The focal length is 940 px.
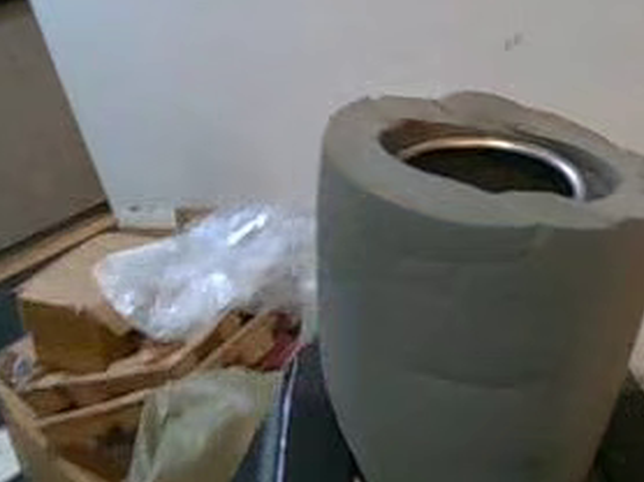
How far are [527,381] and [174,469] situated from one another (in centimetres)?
84.1

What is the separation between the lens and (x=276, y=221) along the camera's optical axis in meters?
1.27

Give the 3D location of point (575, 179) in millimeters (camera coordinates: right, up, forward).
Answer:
(19, 5, 71)

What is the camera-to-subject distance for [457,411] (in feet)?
0.22

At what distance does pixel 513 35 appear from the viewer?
90.2 centimetres

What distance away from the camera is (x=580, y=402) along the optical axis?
69 mm

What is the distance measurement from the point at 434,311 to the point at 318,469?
16mm

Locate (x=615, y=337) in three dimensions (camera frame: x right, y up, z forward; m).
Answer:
(0.022, -0.007, 0.070)

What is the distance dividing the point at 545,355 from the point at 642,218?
12mm

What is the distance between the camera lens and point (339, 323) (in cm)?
6.9

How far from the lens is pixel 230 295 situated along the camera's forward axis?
115.7 centimetres

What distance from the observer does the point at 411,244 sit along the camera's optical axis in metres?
0.06

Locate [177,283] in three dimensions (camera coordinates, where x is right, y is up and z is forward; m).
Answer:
(-0.187, -0.055, 1.227)

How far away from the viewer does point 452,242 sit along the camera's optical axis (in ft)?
0.20

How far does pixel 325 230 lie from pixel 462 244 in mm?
13

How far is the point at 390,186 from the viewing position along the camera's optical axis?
0.06 meters
